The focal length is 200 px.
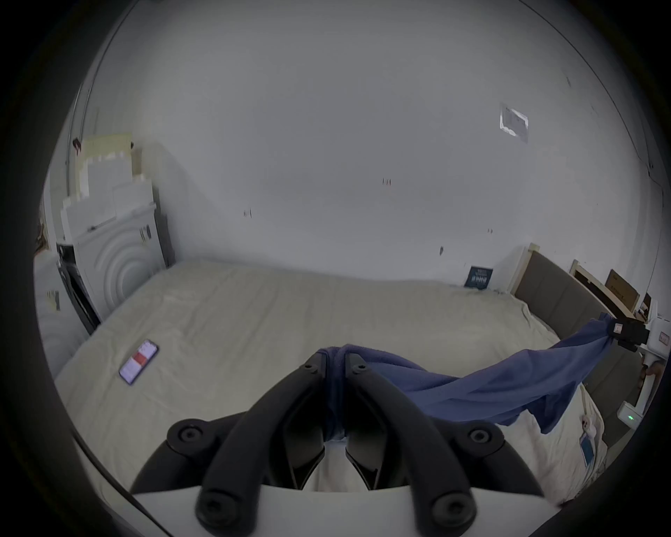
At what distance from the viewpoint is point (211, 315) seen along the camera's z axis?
1.946 ft

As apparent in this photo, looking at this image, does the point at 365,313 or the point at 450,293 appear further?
the point at 450,293

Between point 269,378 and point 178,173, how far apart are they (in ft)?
3.780

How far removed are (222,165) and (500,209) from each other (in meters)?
1.437

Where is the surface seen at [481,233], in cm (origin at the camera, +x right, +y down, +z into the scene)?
(76.5, -18.8, 84.9)

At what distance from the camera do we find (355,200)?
840 mm

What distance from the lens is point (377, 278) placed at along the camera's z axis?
1.001 meters

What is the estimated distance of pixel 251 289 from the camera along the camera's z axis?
2.530 feet

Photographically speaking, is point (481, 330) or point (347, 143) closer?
point (481, 330)

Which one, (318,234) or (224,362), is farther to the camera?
(318,234)

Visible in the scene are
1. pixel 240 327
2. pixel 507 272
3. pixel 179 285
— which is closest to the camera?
pixel 240 327

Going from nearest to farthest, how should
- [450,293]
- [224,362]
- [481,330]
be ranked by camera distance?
1. [224,362]
2. [481,330]
3. [450,293]

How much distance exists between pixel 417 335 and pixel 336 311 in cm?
29.8

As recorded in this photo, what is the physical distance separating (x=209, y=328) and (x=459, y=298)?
3.442 ft

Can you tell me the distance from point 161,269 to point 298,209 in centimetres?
93.3

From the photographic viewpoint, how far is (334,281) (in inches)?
35.56

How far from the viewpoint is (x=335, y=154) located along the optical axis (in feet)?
2.463

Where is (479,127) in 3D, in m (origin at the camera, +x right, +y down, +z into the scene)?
(0.675, -0.666, 0.605)

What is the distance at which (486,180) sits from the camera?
72.2 centimetres

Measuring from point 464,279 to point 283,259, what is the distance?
1004 mm

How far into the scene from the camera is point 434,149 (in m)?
0.698

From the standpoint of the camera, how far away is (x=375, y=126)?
0.680 metres

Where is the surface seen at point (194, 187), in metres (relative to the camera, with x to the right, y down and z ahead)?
(-0.766, -0.442, 0.837)
